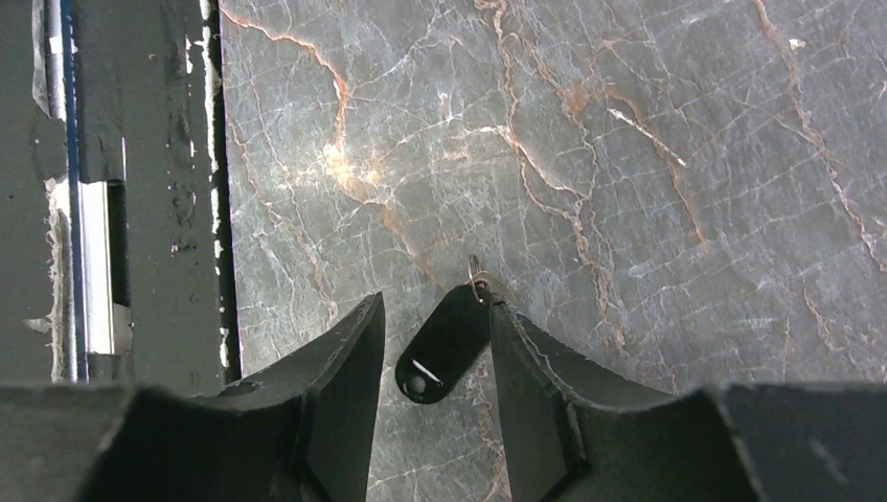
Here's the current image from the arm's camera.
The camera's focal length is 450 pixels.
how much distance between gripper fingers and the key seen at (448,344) ~0.8 inches
